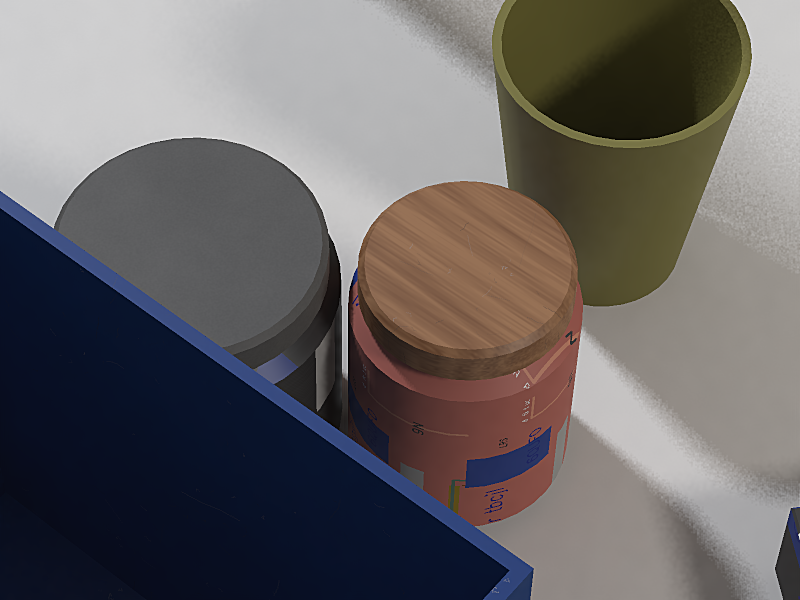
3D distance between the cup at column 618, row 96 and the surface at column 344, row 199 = 10cm
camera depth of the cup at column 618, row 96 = 88cm
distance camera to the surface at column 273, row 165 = 79cm
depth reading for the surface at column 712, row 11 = 83cm
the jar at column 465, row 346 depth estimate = 75cm
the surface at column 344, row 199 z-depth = 91cm
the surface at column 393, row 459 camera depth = 80cm
